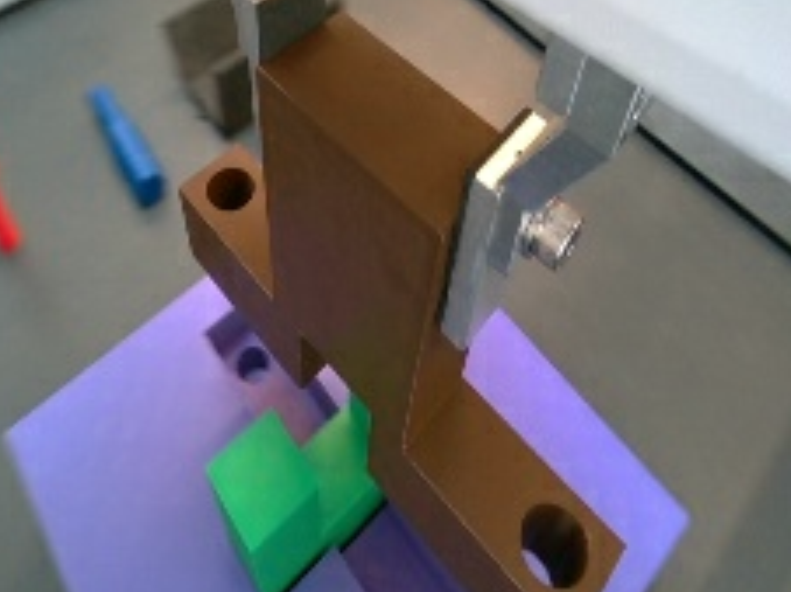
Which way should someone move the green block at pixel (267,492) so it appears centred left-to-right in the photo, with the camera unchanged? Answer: right
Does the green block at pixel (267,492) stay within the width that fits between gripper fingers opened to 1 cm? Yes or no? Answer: no
